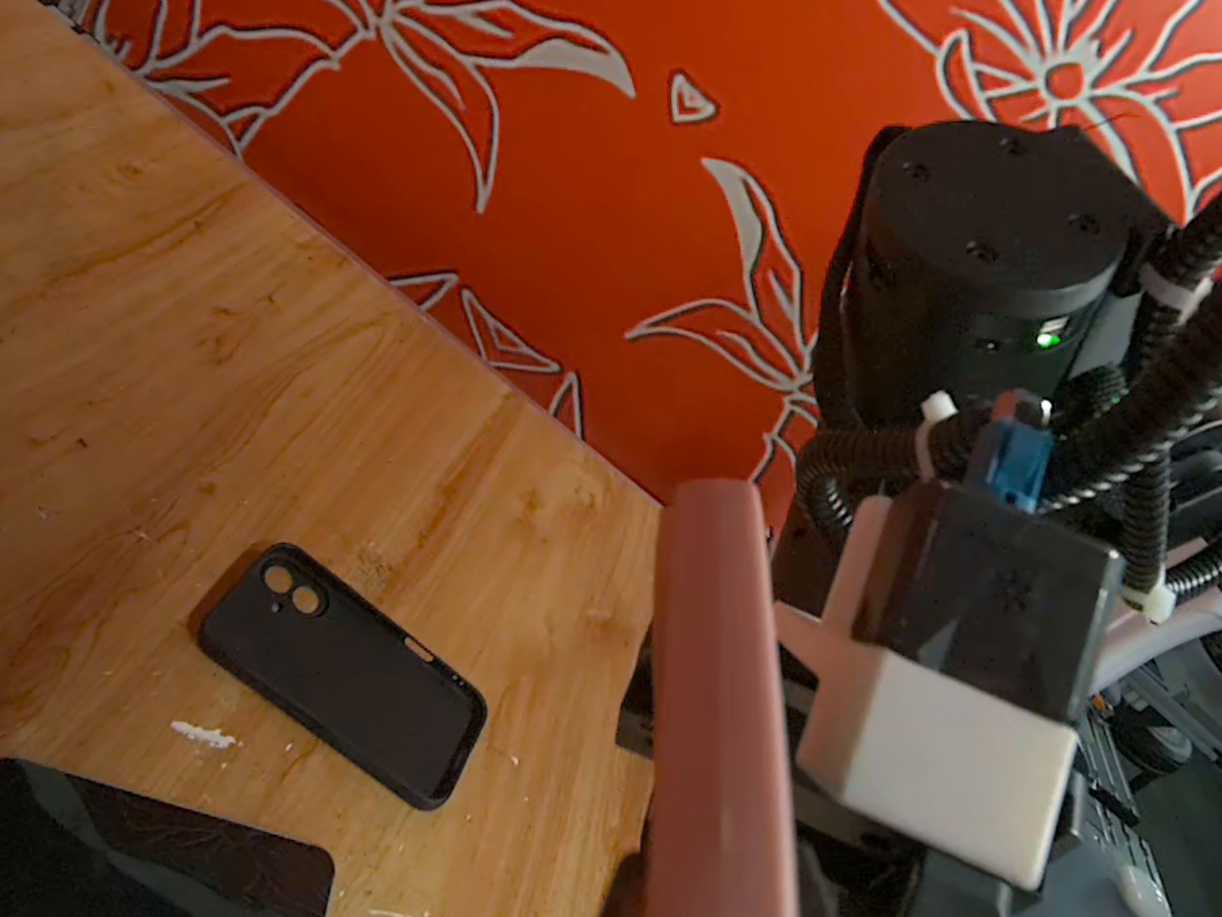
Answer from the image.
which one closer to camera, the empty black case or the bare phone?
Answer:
bare phone
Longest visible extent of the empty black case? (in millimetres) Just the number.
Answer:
156
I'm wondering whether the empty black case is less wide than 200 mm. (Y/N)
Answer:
Y
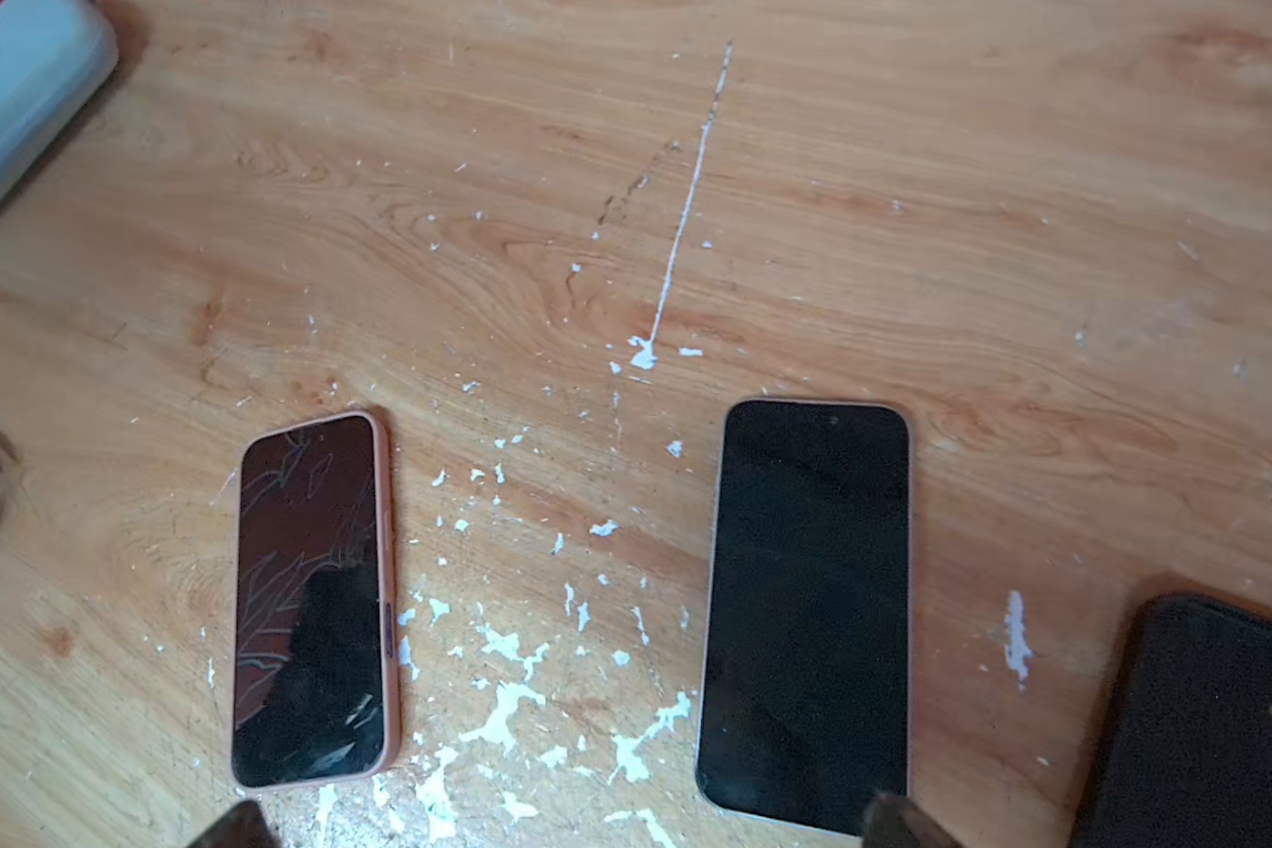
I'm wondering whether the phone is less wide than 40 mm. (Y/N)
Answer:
N
